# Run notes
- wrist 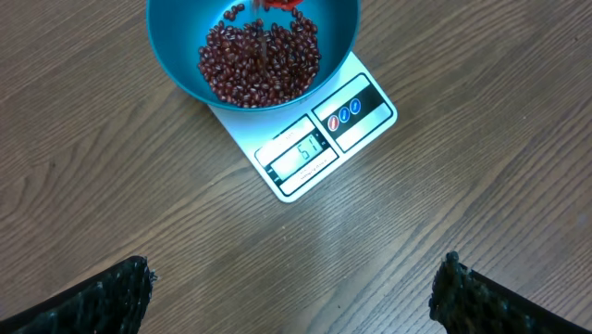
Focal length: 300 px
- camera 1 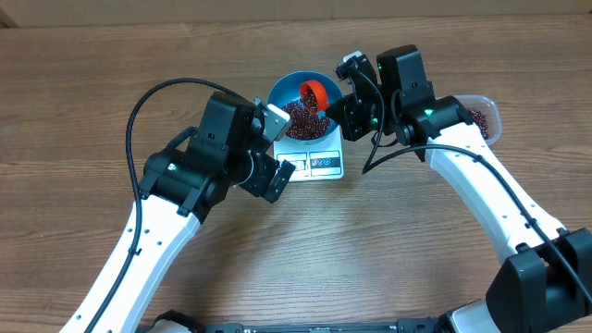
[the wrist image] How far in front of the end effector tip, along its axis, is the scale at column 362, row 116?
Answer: 22.8 cm
